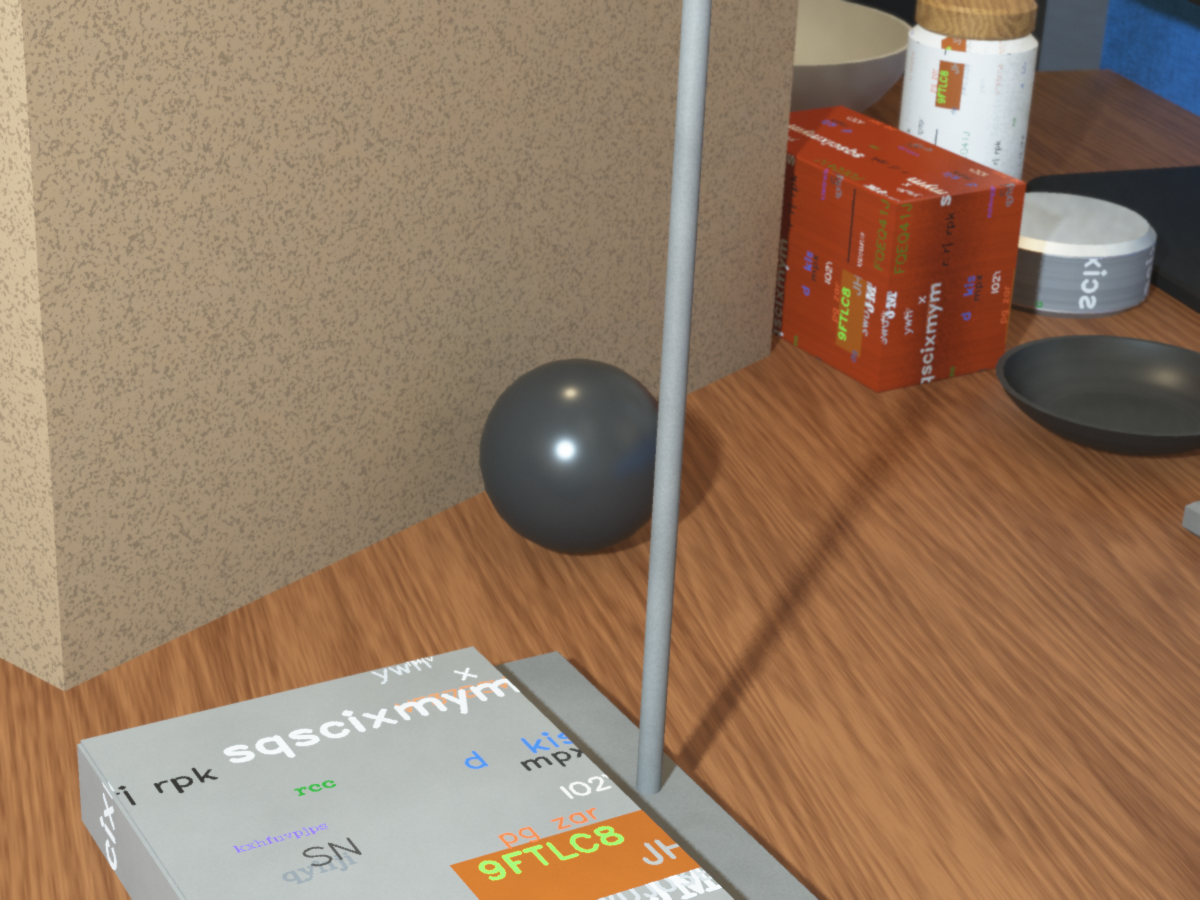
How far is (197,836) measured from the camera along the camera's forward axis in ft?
1.827

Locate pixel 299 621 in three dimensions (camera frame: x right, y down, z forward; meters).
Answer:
(-0.097, 0.055, 0.713)

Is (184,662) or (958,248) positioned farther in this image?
(958,248)

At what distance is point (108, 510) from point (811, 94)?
630 mm

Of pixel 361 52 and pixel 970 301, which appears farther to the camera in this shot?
pixel 970 301

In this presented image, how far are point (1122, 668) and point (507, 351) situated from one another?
24.2 cm

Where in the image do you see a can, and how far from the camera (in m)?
(1081, 257), 0.985 m

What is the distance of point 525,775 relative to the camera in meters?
0.589

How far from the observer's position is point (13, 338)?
0.629m

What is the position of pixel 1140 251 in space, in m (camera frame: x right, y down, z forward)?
(0.243, -0.089, 0.997)

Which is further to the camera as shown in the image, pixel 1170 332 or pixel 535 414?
pixel 1170 332

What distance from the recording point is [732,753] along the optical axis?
651 mm

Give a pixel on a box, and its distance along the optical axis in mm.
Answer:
[893,252], 885 mm

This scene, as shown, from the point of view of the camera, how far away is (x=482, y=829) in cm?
56.5

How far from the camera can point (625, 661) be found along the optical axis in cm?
69.8

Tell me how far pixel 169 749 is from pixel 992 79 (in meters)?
0.598

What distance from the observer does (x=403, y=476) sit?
0.768 metres

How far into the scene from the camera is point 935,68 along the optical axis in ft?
3.439

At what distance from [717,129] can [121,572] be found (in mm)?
315
